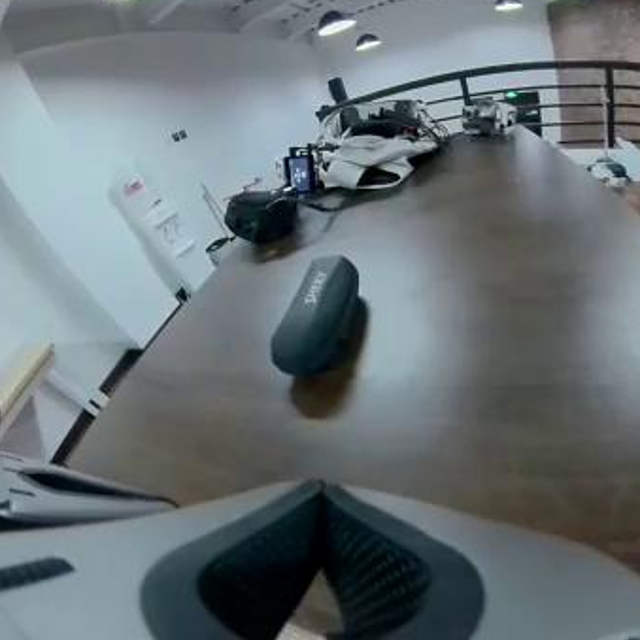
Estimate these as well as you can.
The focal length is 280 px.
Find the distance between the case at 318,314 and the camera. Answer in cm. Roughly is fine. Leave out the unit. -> 26
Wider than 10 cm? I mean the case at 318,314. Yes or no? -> no
